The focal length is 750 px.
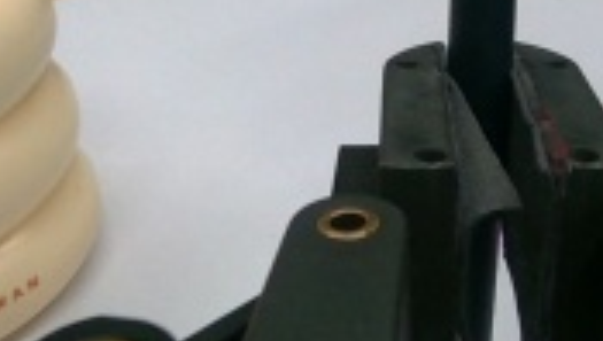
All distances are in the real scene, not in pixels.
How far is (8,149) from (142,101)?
0.435 feet

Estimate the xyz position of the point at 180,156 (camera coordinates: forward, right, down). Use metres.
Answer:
(0.299, -0.046, -0.006)

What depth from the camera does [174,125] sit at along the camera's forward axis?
31.7 cm

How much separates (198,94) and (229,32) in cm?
6.0

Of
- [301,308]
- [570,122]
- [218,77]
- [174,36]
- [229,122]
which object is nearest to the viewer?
[301,308]

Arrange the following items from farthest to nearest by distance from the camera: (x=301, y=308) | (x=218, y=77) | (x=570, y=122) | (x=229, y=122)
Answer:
(x=218, y=77) → (x=229, y=122) → (x=570, y=122) → (x=301, y=308)

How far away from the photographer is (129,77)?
35.0cm

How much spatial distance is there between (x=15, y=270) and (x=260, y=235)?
76 mm

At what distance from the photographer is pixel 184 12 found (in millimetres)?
405

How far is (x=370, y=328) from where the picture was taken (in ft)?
0.198

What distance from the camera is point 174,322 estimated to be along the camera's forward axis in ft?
0.762

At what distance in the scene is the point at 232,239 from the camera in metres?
0.260

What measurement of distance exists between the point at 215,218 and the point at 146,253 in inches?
1.02

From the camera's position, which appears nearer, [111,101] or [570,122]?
[570,122]

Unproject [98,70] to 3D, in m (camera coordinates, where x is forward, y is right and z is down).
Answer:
(0.357, -0.093, -0.047)

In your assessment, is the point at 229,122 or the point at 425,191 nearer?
the point at 425,191

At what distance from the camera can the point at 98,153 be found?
0.304 metres

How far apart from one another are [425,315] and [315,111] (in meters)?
0.242

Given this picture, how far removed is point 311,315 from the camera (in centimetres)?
6.3

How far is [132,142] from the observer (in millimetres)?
307

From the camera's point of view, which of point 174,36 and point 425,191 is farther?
point 174,36

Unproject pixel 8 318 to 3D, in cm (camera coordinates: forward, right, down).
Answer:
(21.9, -7.8, 3.9)

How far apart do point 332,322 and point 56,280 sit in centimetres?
18.4
